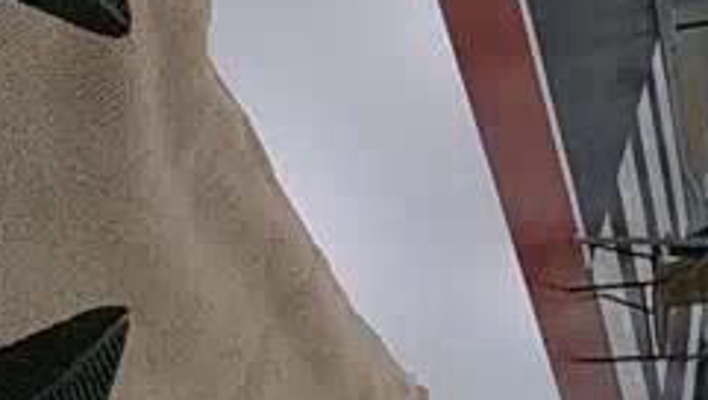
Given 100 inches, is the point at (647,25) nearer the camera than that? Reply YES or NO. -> NO
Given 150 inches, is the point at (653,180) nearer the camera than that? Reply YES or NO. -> NO
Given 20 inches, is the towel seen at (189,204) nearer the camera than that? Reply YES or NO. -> YES
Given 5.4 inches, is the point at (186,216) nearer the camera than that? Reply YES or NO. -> NO
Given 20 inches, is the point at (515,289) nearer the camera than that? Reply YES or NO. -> NO
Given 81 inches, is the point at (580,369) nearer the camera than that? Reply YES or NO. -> NO
